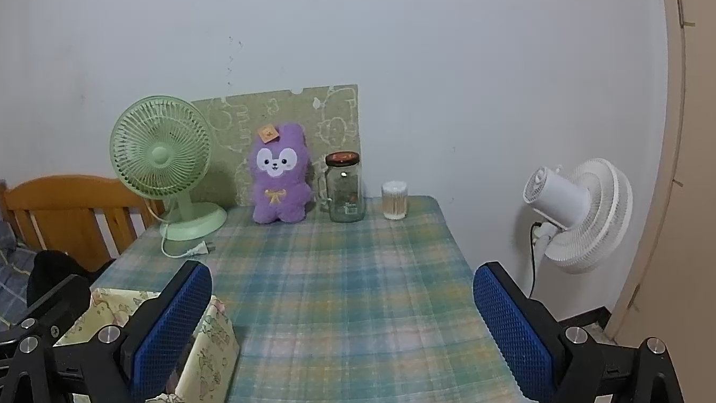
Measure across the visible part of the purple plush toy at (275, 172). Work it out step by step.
True size ≈ 12.4 cm
Endpoints: (251, 174), (306, 171)
Apparent size = √((306 − 251)² + (174 − 171)²) = 55 px
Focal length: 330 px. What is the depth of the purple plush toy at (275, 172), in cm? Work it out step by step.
Depth = focal length × true size ÷ apparent size = 330 × 12.4 ÷ 55 = 74.4 cm
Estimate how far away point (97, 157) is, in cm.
77.8
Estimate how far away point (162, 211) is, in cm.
81.8
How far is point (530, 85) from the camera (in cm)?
72.1
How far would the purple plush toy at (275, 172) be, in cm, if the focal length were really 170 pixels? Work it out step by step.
Depth = focal length × true size ÷ apparent size = 170 × 12.4 ÷ 55 = 38.3 cm
